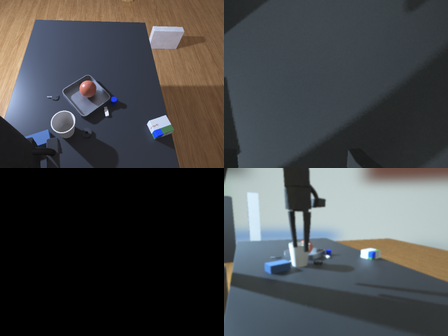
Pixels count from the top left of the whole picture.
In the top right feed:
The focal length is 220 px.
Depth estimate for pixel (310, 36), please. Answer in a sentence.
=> The camera is 8 inches from pixel (310, 36).
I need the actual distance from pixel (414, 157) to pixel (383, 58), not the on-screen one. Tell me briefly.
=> Somewhere around 5 inches.
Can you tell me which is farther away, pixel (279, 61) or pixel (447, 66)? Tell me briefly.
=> Probably pixel (447, 66).
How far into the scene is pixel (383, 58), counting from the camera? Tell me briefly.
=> 9 inches or so.
